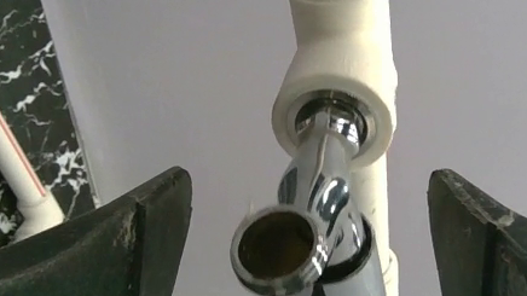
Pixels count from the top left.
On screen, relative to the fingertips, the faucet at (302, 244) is lower.
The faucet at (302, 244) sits 4.5 centimeters from the gripper's fingertips.
